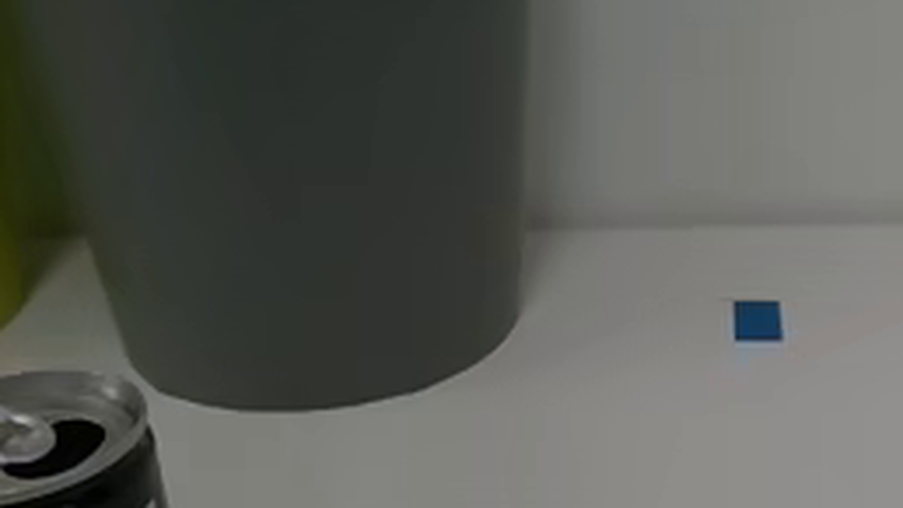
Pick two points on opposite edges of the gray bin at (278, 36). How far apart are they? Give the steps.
Actual size: about 16.2 cm
Opposite edges: (31, 62), (521, 48)
Size in pixels = sqrt((521 - 31)^2 + (62 - 48)^2) = 490 px
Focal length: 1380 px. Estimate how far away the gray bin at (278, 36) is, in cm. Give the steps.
Distance from the camera = focal length * actual size / size in pixels = 1380 * 16.2 / 490 = 45.6 cm
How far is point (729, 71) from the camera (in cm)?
61.0
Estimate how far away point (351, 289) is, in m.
0.477
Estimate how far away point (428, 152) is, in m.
0.466
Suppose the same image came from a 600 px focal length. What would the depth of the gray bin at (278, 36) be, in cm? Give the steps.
Distance from the camera = focal length * actual size / size in pixels = 600 * 16.2 / 490 = 19.8 cm
